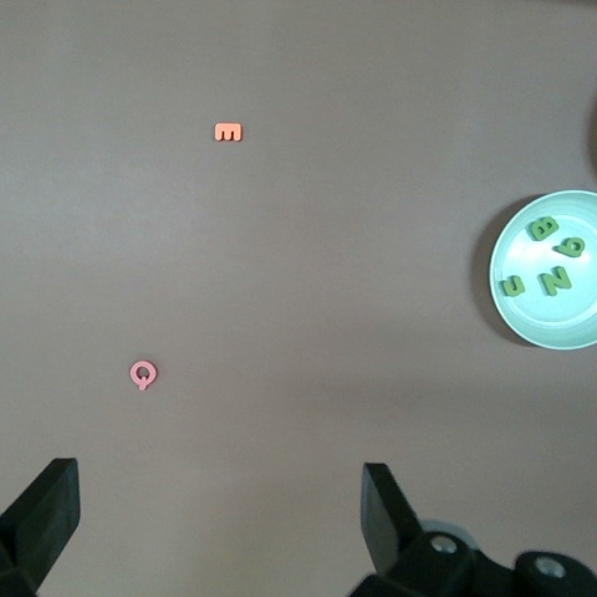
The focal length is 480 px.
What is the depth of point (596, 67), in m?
0.599
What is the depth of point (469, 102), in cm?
60.4
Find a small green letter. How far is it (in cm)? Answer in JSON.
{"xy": [544, 226], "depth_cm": 60.6}
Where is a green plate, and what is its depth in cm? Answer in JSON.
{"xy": [569, 254], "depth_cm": 61.3}
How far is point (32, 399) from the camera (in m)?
0.642
